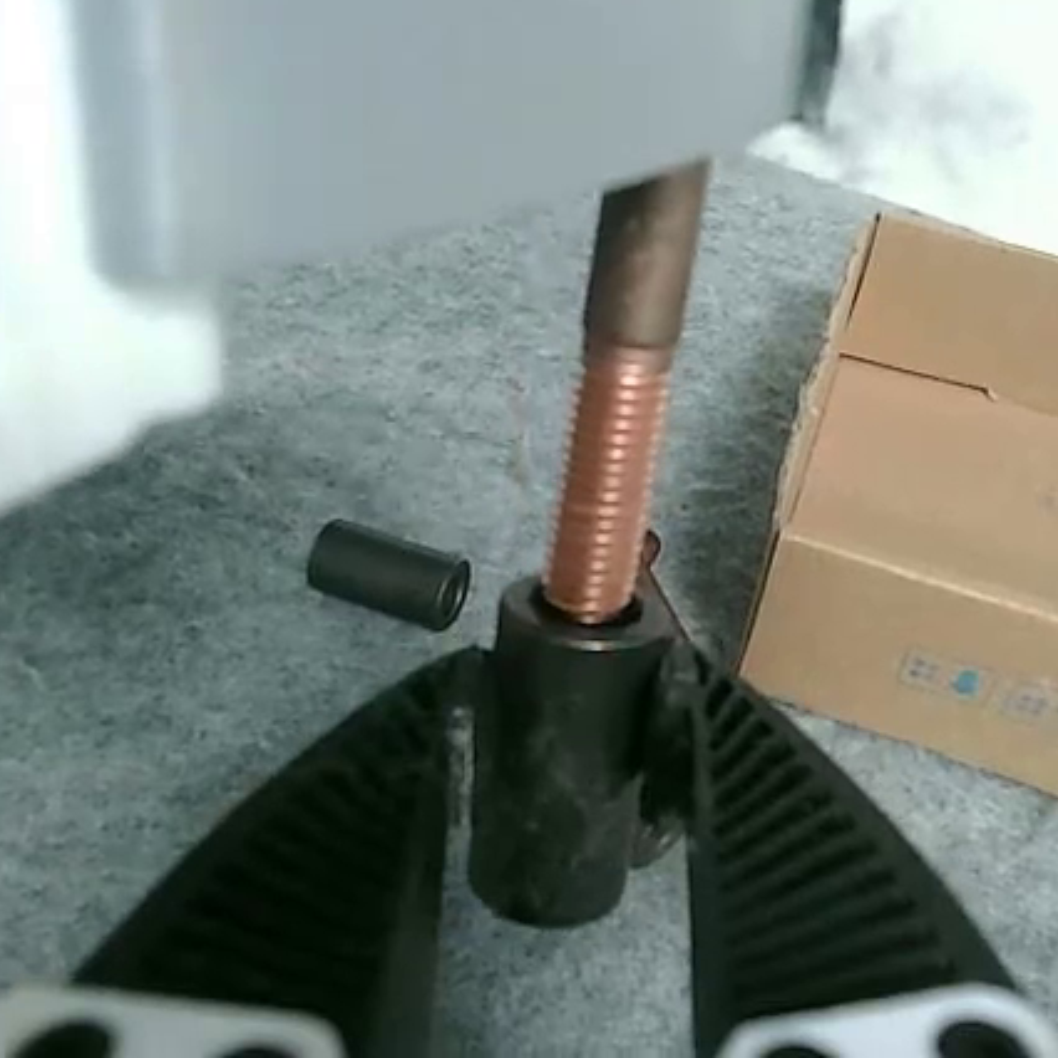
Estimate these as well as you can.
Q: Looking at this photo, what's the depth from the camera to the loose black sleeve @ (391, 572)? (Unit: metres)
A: Close to 0.254 metres.
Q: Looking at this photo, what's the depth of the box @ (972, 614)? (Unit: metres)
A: Close to 0.220 metres.
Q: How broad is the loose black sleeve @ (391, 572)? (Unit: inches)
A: 0.7 inches, roughly.
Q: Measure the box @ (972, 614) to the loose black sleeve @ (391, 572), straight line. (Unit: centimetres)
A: The distance is about 12.6 centimetres.
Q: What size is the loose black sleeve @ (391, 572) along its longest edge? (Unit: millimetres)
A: I make the loose black sleeve @ (391, 572) about 36 millimetres.
